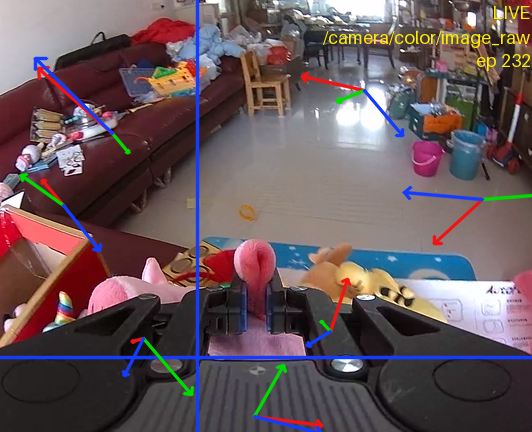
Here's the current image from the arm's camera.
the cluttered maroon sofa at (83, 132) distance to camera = 1.358 metres.
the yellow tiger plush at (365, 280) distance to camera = 0.362 metres.
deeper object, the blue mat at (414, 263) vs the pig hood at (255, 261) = The blue mat.
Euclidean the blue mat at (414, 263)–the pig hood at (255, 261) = 0.505 metres.
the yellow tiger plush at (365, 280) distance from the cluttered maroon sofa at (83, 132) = 1.544 metres.
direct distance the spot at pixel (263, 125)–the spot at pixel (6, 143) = 1.871 metres.
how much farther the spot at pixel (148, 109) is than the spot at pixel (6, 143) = 0.541 metres.
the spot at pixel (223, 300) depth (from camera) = 0.101 metres.
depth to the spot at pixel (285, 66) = 2.546 metres.
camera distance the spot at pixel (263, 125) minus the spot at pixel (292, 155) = 0.463 metres.
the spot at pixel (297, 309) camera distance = 0.095 metres.
